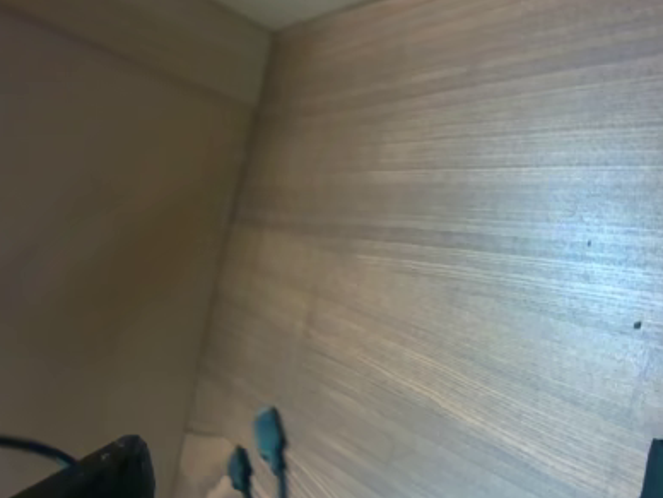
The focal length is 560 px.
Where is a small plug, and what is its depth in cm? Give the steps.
Location: (269, 425)
Endpoints: (263, 411), (279, 474)
Apparent span = sqrt((279 - 263)^2 + (474 - 411)^2) = 65 px
Physical span: about 7.6 cm
Distance from the camera = focal length * physical span / apparent span = 560 * 7.6 / 65 = 65.5 cm
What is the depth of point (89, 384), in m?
0.73
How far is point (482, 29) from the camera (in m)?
0.48
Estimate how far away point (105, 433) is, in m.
0.75
